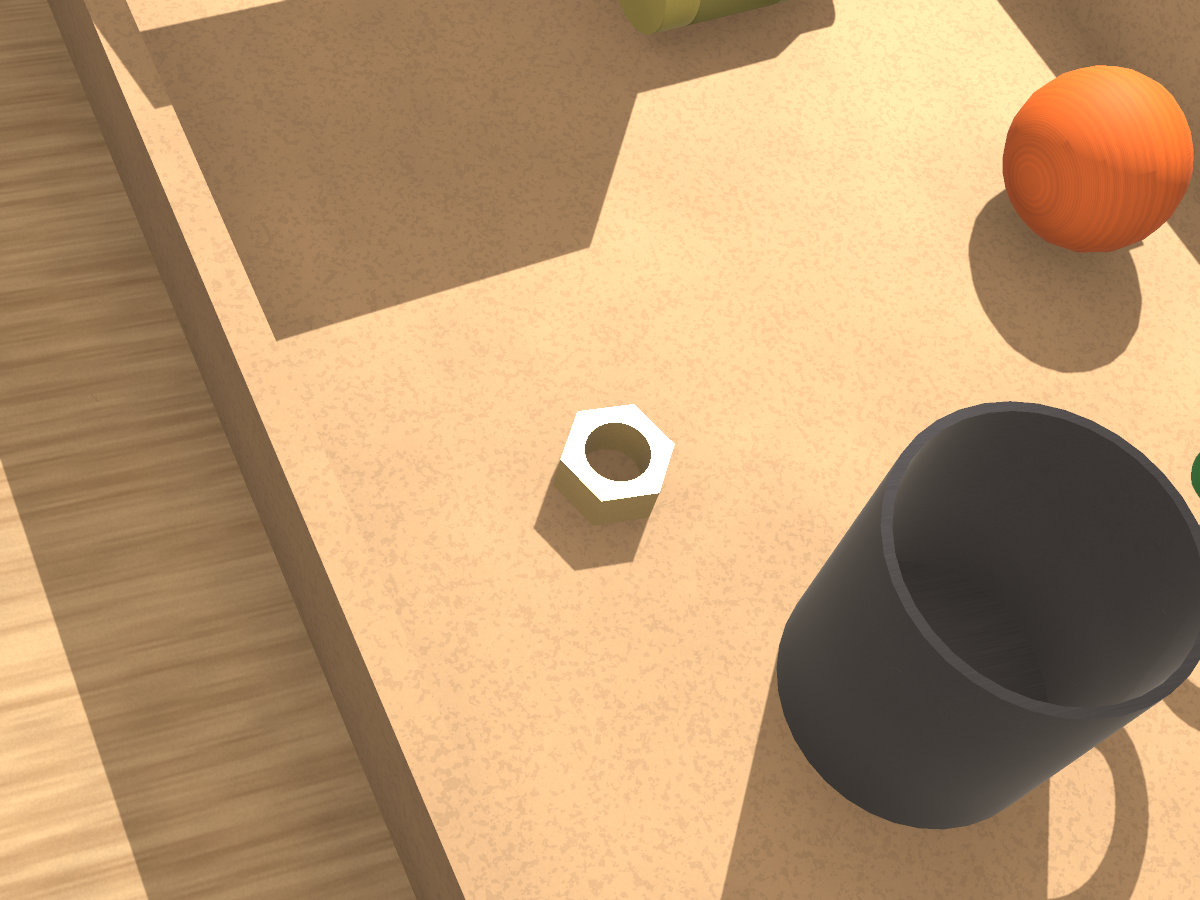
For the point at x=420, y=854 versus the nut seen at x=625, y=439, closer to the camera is the point at x=420, y=854.
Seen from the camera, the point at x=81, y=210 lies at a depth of 19.3 inches.
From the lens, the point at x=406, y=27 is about 21.6 inches away.
